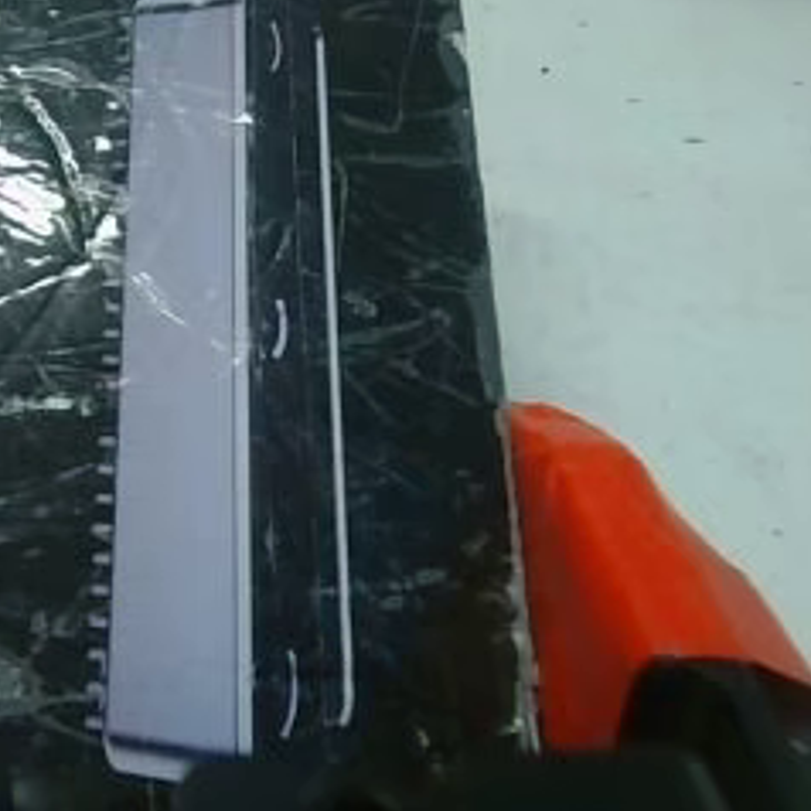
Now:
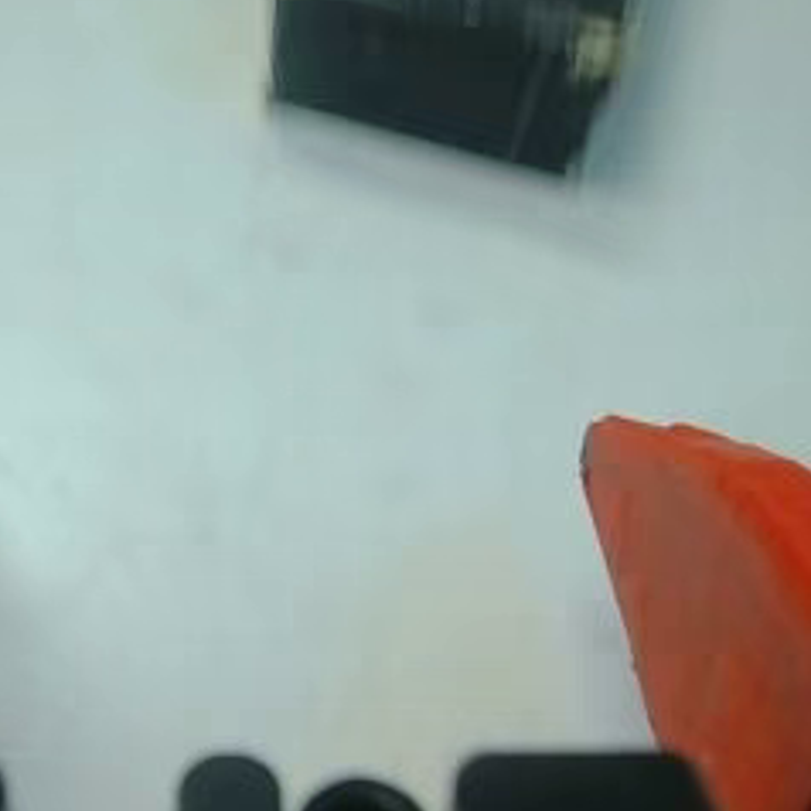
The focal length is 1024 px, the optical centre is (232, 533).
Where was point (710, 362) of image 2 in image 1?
hidden
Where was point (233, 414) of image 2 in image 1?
out of view
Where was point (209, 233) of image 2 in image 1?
out of view
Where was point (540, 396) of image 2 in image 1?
out of view
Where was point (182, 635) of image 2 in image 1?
out of view
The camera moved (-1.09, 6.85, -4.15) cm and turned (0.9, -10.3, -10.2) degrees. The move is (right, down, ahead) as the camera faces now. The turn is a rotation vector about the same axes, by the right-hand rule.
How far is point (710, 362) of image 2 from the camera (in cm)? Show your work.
In image 1: hidden, so can't triangulate
Estimated depth ≈ 15.4 cm
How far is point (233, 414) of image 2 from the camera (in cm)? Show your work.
In image 1: out of view, so can't triangulate
Estimated depth ≈ 14.4 cm
